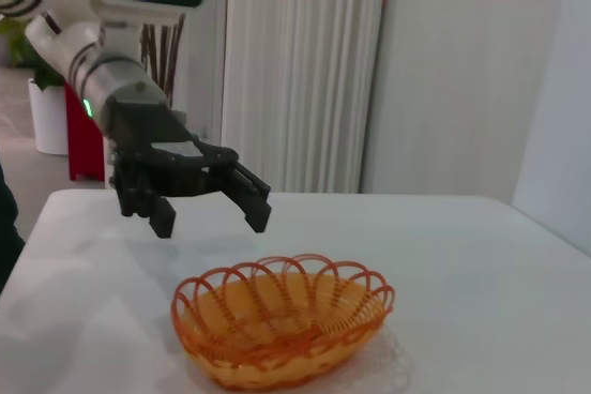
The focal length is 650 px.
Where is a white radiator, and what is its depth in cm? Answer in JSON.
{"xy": [299, 59], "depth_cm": 150.7}
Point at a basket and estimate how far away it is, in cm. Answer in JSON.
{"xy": [271, 323], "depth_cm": 51.2}
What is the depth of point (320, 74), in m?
1.52
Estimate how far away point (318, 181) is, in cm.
164.6
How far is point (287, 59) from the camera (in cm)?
151.2
